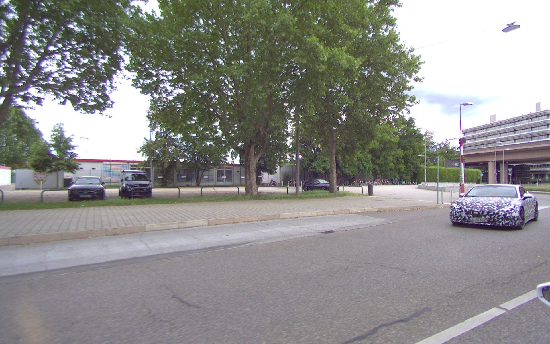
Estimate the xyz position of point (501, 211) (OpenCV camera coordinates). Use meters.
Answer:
(6.95, 1.11, 8.75)

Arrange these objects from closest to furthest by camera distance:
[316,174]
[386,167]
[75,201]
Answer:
[75,201]
[316,174]
[386,167]

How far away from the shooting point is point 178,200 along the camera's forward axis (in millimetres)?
16300

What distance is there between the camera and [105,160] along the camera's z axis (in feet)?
119

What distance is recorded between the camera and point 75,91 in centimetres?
1516

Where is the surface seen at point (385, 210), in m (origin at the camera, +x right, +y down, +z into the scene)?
(5.24, 1.72, 13.68)

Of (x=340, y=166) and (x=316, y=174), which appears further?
(x=316, y=174)

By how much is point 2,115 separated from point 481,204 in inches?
851

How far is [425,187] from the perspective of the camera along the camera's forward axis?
1306 inches

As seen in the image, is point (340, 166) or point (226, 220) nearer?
point (226, 220)

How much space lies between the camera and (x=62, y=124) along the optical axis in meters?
30.7

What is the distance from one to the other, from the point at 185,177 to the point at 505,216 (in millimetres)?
38743

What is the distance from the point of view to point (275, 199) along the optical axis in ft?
54.9

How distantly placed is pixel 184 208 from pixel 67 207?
17.9ft

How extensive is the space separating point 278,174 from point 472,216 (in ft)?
131

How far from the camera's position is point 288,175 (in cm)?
4975

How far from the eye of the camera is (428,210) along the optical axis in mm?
14176

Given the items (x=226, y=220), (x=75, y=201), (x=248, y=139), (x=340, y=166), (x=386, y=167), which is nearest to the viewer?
(x=226, y=220)

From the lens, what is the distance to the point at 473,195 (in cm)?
1014

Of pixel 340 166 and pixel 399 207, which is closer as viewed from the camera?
pixel 399 207

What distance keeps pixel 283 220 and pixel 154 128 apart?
3284 centimetres

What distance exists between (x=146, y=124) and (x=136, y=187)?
21772mm

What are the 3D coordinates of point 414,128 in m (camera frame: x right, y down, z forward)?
(28.20, -9.06, 58.02)
